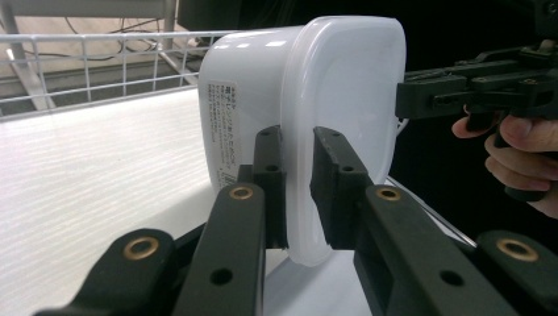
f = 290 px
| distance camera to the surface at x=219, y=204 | 7.1 centimetres |
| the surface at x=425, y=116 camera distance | 18.4 centimetres |
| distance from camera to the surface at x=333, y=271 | 41.5 centimetres |
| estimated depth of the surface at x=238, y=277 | 5.1 centimetres |
